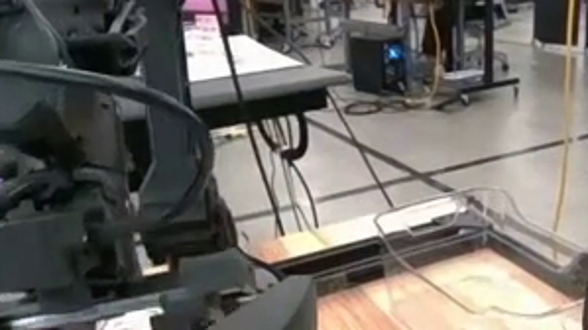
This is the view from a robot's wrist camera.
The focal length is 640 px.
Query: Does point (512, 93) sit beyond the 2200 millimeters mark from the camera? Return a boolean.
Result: True
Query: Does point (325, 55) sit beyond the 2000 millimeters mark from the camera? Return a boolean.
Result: True
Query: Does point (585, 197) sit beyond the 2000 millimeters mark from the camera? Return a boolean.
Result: True
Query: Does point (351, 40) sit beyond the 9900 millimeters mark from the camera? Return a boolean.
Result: False
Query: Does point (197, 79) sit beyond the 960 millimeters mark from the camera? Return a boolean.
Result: True
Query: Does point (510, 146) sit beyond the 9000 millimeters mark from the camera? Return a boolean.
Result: False
